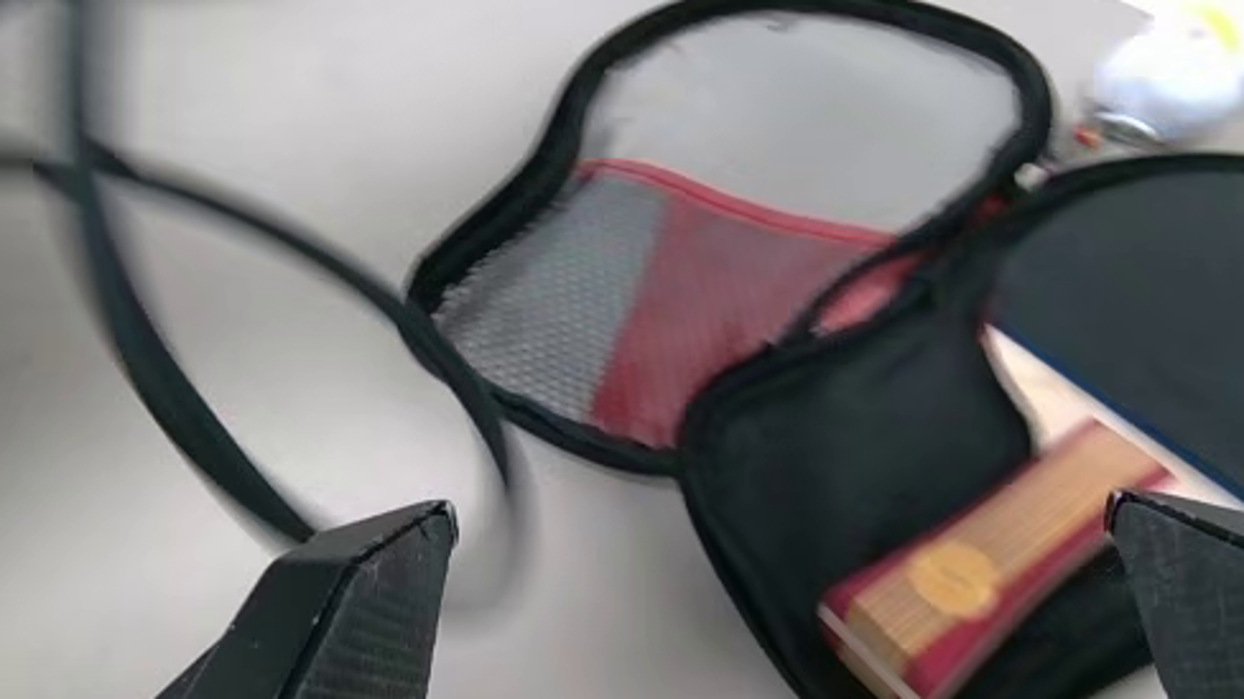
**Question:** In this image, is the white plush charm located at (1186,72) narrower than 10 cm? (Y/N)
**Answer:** Y.

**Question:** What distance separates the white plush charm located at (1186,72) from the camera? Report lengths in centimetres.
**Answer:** 36.3 cm.

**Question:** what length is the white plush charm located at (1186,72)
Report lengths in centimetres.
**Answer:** 6.8 cm.

